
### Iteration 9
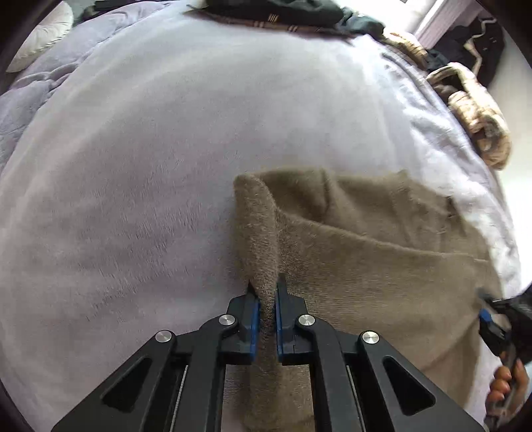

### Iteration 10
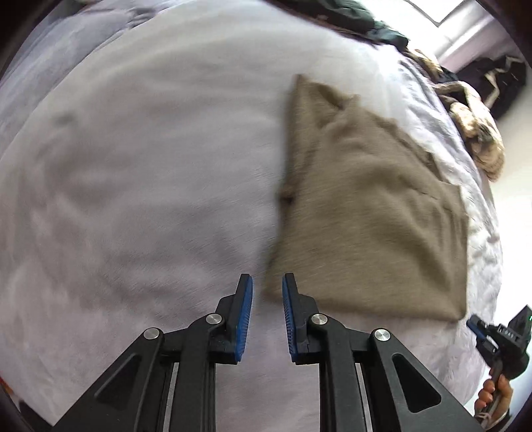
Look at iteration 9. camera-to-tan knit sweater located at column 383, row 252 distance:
153 mm
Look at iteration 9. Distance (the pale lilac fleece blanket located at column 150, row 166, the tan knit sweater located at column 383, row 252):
203 mm
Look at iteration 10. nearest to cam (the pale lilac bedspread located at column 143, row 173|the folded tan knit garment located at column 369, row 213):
the pale lilac bedspread
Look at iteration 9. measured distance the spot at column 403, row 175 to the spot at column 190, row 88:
257 mm
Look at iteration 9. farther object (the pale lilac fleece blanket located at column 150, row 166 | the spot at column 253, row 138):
the spot at column 253, row 138
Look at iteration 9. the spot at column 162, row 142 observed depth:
144 mm
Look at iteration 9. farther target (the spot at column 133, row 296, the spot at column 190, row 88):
the spot at column 190, row 88
